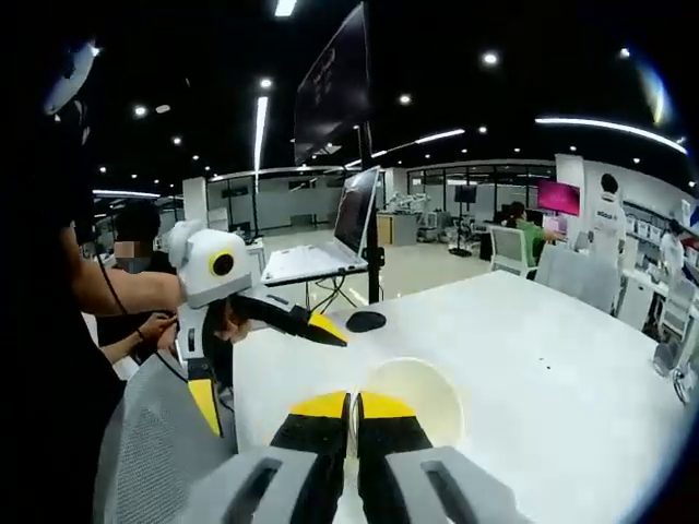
the point at 458,264 camera range	3.66 m
the point at 165,189 depth	4.38 m
the point at 413,278 vs the point at 391,294 depth delta	0.46 m
distance camera to the point at 446,361	0.43 m
depth at the point at 327,199	5.63 m
point-to-point distance the point at 446,361–the point at 458,264	3.65 m
measured depth of the point at 328,204	5.65 m
